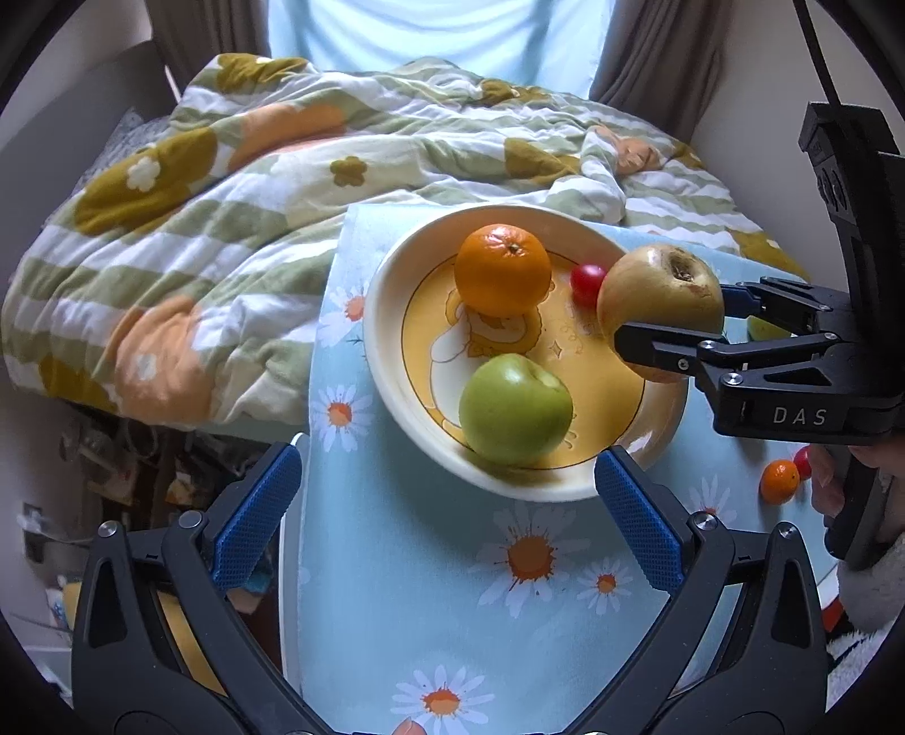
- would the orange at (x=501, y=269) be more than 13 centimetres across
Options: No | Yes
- No
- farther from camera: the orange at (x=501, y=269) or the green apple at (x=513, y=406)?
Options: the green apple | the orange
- the orange
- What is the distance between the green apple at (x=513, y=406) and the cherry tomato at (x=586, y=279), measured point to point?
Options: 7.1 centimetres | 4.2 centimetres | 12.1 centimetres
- 12.1 centimetres
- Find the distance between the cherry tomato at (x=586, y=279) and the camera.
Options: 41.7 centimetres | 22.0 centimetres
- 22.0 centimetres
